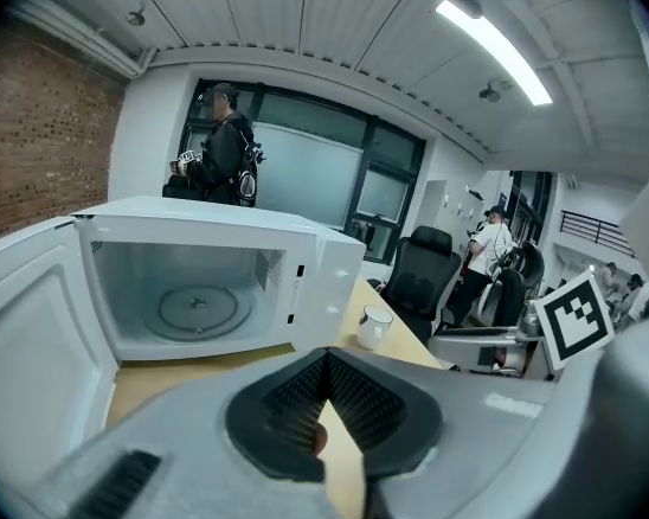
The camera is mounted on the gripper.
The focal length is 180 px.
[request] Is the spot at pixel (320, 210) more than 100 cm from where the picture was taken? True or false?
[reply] true
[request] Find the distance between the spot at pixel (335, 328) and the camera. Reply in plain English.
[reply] Close to 36 cm.
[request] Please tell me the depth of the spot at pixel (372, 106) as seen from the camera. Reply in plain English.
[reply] I'd estimate 197 cm.
